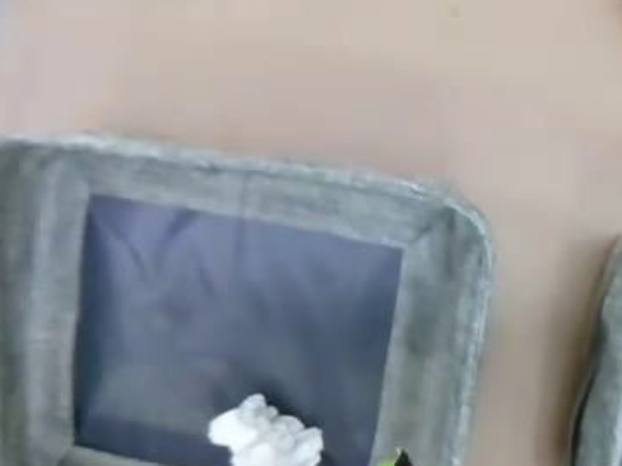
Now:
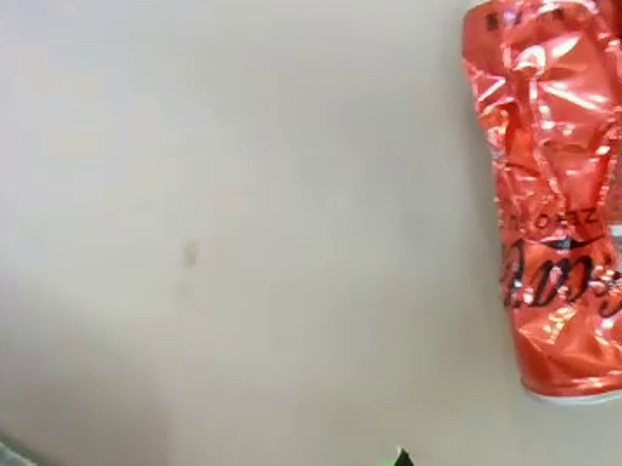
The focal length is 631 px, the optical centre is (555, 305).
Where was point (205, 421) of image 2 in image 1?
[475, 111]
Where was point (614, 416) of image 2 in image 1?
out of view
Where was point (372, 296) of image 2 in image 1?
[565, 21]
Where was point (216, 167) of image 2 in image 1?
out of view
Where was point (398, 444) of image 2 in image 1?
[595, 103]
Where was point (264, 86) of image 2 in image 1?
out of view
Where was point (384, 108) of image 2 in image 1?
out of view
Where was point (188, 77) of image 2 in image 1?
out of view
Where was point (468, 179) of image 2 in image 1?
out of view
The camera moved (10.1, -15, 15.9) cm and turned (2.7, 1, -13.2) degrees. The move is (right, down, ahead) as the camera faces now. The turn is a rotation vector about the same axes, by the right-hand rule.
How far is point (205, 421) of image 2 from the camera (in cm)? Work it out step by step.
Match in image 1: (475, 111)
Lens distortion: too large to triangulate
Depth by eye ≈ 20.6 cm
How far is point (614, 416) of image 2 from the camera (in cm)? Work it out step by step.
Match in image 1: out of view, so can't triangulate
Depth by eye ≈ 23.9 cm
